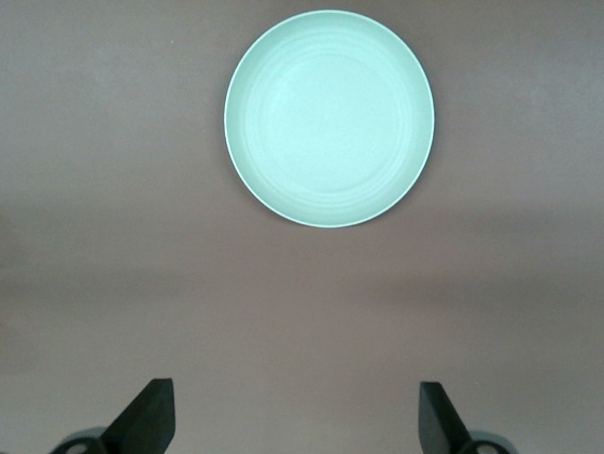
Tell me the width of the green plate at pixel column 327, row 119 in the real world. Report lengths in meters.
0.228
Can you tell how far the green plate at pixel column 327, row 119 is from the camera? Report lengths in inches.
18.3
